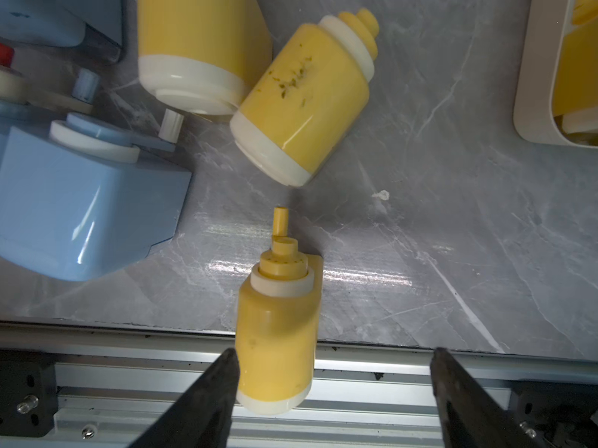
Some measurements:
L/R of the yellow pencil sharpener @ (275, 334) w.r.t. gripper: Left
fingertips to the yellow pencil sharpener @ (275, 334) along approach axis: 2.6 centimetres
